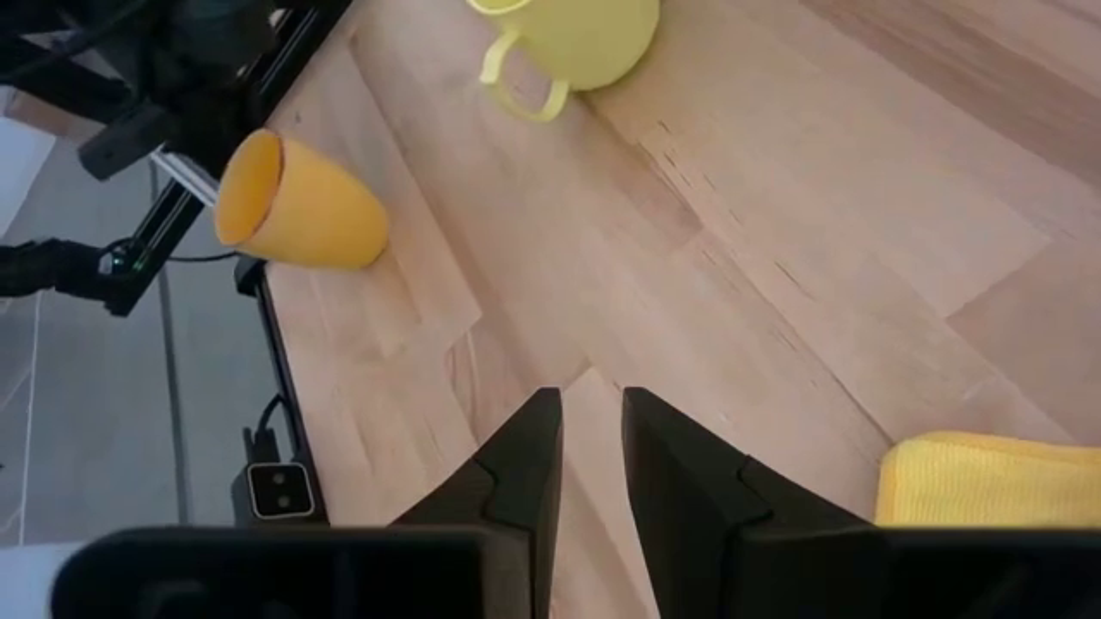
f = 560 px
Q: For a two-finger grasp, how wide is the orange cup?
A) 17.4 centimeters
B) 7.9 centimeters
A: B
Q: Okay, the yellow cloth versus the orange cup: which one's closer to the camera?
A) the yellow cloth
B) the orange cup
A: A
